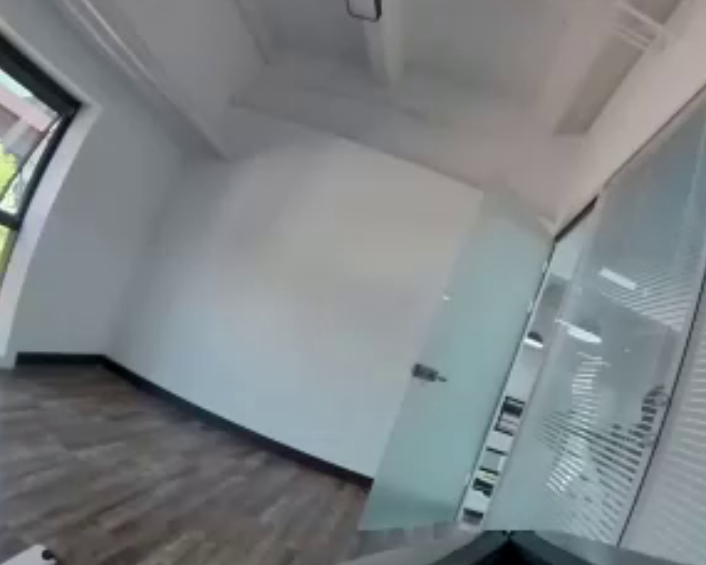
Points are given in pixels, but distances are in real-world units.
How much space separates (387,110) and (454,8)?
1043 millimetres

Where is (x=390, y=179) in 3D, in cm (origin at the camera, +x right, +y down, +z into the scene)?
(27.1, -82.9, 306.5)

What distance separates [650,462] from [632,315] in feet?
1.670

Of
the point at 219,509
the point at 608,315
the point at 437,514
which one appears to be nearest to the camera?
the point at 608,315

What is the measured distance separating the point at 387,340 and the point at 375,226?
89.2 centimetres

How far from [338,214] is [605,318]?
231.9 centimetres

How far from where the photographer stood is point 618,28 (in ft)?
5.811

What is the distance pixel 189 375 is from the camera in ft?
10.324

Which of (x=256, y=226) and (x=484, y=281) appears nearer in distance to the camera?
(x=484, y=281)

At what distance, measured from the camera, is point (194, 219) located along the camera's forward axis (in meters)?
3.381

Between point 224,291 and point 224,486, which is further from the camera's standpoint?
point 224,291

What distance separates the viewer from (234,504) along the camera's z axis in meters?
1.915

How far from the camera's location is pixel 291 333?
3000 mm

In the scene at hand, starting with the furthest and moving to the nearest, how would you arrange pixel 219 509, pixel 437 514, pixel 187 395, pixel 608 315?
pixel 187 395
pixel 437 514
pixel 219 509
pixel 608 315

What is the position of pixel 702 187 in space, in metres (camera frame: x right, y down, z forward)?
(0.935, -0.323, 0.745)

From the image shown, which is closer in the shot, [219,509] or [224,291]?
[219,509]

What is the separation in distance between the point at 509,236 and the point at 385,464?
5.527ft

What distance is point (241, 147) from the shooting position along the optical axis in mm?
3419

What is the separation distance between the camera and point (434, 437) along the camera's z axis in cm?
223.2

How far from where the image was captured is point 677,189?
89.5 cm

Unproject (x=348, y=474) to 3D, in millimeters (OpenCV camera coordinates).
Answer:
(-110, 1448, 2716)

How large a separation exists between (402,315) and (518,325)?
88.2cm

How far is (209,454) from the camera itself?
2.463 metres
